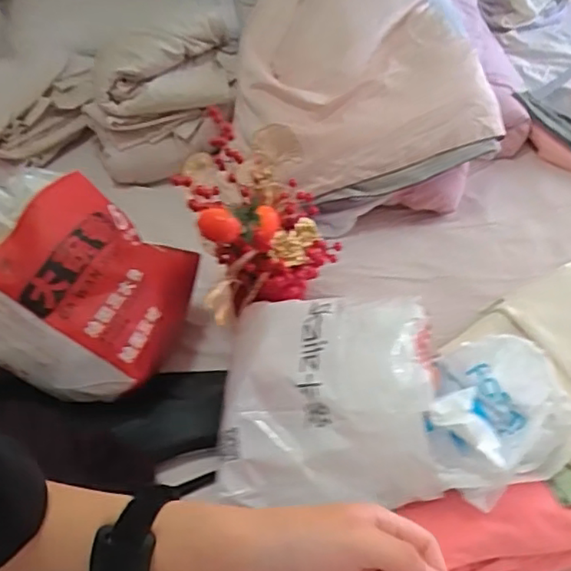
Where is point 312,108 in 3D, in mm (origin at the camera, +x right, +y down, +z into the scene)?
(51, -332, 1140)

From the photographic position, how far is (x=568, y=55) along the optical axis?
1668 millimetres

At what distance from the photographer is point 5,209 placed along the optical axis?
83.3cm

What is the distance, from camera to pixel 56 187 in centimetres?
83.3

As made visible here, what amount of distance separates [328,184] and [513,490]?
0.603 m

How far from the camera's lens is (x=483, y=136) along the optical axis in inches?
43.29

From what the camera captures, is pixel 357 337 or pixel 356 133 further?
pixel 356 133

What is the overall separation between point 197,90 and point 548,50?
1.054 meters

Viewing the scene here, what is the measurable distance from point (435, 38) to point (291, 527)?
1074 millimetres

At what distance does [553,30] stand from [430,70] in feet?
3.264

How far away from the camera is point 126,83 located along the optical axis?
1.242 metres

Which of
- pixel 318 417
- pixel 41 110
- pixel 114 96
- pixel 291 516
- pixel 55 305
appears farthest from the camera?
pixel 41 110

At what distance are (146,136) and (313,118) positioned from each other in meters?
0.355

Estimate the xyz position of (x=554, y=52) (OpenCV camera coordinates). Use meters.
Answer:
(0.756, -0.655, 1.708)

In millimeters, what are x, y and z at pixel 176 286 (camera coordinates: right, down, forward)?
(-165, 2, 916)

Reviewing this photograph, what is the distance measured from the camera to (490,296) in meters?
1.045

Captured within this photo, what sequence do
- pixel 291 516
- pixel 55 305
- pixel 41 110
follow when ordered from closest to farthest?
pixel 291 516 → pixel 55 305 → pixel 41 110

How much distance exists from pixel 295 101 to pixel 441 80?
27.3 cm

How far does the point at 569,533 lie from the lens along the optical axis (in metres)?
0.708

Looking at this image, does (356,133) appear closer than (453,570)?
No

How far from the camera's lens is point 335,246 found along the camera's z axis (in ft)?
2.950

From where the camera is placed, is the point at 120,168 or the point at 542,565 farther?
the point at 120,168

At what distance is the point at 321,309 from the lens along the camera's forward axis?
78.8cm
